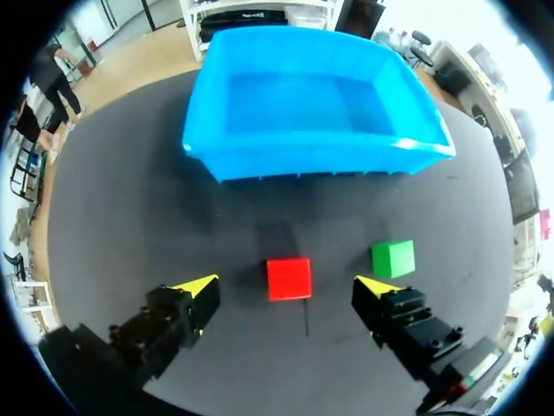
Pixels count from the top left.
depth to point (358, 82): 20.1 cm
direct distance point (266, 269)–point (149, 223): 12.3 cm
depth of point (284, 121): 17.8 cm
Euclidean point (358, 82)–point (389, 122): 7.5 cm
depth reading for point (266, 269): 15.0 cm
